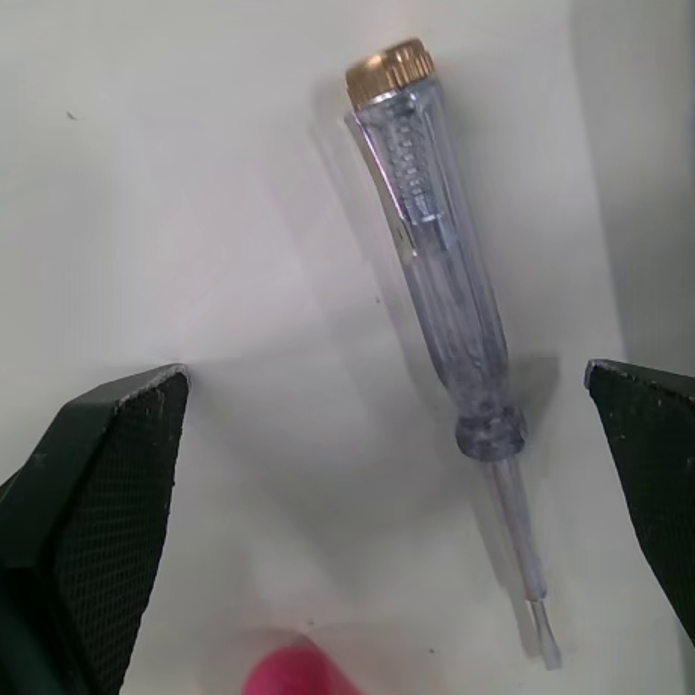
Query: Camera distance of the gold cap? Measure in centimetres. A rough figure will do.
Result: roughly 8 cm
